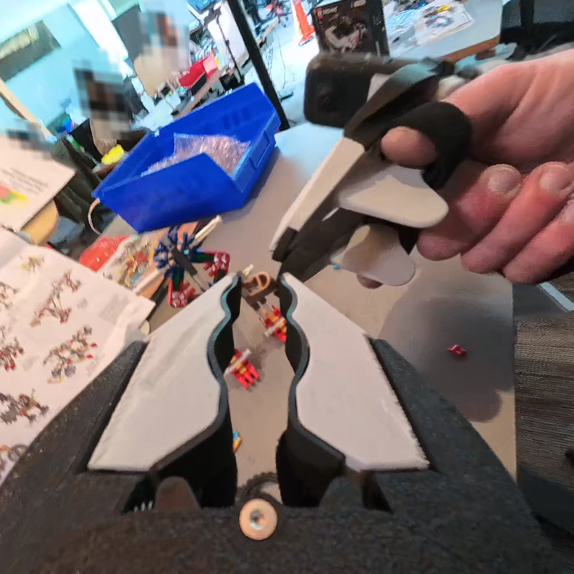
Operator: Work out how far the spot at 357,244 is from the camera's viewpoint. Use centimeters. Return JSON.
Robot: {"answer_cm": 19.2}
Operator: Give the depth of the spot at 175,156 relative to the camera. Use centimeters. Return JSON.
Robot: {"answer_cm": 61.9}
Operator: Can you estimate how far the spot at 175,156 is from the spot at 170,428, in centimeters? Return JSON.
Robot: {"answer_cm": 64.6}
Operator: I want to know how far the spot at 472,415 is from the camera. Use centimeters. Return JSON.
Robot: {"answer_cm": 20.8}
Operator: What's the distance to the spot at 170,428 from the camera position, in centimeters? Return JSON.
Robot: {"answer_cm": 6.5}
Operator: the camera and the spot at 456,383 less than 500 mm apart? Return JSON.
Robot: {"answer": true}
